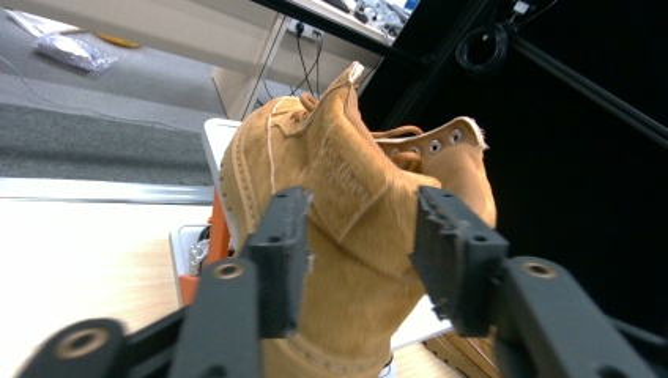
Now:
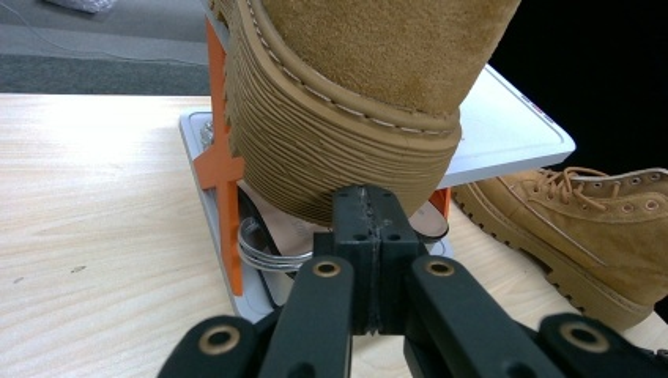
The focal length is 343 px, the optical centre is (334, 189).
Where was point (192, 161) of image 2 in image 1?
[178, 277]
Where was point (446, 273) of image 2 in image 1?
on the gripper
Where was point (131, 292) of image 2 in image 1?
out of view
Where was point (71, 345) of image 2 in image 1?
out of view
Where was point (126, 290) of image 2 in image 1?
out of view
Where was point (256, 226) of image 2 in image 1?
hidden
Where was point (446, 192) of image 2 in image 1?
hidden
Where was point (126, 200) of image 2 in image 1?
[113, 315]
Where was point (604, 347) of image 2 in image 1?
on the gripper
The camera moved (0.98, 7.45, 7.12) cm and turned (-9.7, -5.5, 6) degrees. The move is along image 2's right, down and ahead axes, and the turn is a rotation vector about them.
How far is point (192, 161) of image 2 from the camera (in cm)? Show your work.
In image 1: (178, 277)
Lens distortion: small
With the camera's turn undone = (178, 277) rotated by (9.7, 5.5, -6) degrees = (227, 228)
Disparity in y = 228 - 161 = 67 px
Pixels from centre = 228 - 189 = 39 px
Depth = (focal length * move down - pixels from centre * move ahead) / disparity = (343 * 7.45 - 39 * 7.12) / 67 = (2555.35 - 277.68) / 67 = 2277.67 / 67 = 34.0 cm
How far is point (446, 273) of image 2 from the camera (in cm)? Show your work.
In image 1: it moves with the camera, so can't triangulate
Depth by eye ~ 7.0 cm
